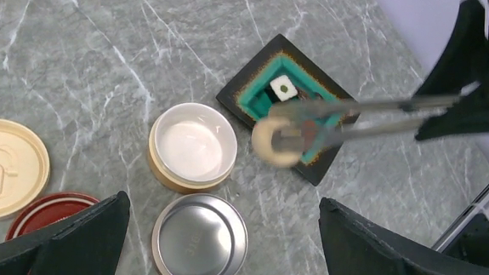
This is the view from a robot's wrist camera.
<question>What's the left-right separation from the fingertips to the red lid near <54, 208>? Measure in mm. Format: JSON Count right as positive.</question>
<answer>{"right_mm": -204}</answer>
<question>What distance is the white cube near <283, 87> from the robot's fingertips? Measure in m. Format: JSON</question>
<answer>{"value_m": 0.426}</answer>
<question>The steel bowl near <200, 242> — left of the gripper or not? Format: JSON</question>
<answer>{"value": true}</answer>
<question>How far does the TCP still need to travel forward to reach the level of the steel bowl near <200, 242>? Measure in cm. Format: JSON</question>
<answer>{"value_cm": 11.1}</answer>
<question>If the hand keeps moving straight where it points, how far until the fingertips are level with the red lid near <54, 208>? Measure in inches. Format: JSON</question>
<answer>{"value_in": 4.7}</answer>
